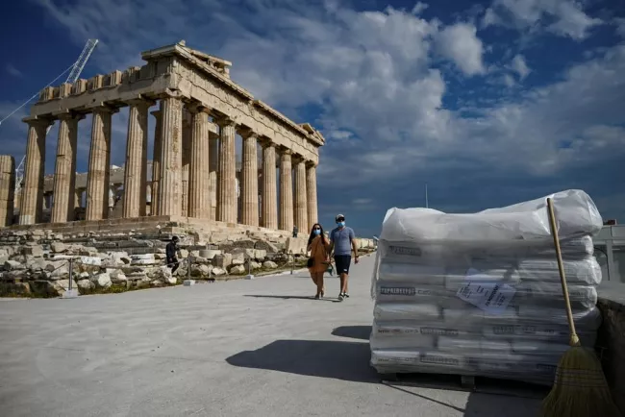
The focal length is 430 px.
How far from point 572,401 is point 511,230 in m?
1.24

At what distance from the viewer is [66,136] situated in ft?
90.4

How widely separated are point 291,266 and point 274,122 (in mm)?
17167

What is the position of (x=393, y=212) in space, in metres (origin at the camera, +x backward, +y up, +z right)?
(-3.73, -0.04, 0.70)

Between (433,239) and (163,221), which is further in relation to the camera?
(163,221)

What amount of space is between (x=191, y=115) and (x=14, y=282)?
1772 centimetres

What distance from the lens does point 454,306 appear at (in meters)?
3.38

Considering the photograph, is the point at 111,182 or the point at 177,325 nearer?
the point at 177,325

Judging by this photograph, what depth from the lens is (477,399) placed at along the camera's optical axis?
308cm

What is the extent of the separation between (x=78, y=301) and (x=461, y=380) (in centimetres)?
886

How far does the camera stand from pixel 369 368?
3.89 meters

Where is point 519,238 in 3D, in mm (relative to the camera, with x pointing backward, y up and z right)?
(-3273, -228, 1561)

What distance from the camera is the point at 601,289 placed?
3533 mm

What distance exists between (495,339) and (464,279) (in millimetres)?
488

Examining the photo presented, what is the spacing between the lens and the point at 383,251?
3639mm

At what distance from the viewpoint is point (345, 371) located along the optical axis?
3.81 m

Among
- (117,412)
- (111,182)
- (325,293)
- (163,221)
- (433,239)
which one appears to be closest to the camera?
(117,412)

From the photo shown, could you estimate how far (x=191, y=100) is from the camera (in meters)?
25.3

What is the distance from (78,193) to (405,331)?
149 feet

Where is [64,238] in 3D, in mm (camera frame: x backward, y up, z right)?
(-22766, -1587, -12973)

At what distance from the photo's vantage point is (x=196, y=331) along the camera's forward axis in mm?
5688

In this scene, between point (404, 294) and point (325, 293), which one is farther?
point (325, 293)

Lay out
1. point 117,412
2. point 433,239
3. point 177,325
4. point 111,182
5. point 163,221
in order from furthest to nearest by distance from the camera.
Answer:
point 111,182 → point 163,221 → point 177,325 → point 433,239 → point 117,412
